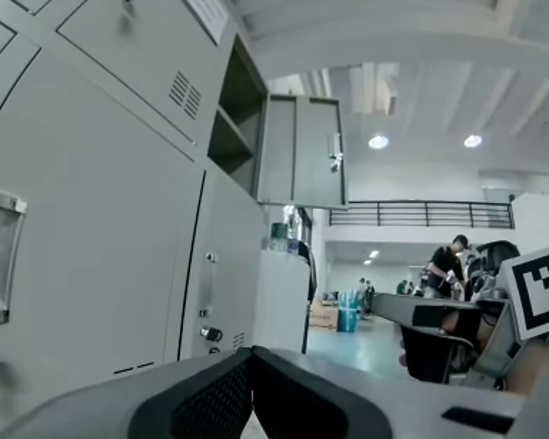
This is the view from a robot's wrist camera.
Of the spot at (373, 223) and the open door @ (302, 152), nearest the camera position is the open door @ (302, 152).
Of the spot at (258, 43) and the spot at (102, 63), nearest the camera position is the spot at (102, 63).
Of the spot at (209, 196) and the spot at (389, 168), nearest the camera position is the spot at (209, 196).
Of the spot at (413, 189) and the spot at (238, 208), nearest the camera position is the spot at (238, 208).
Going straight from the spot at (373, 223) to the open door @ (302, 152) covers 597.2 centimeters.
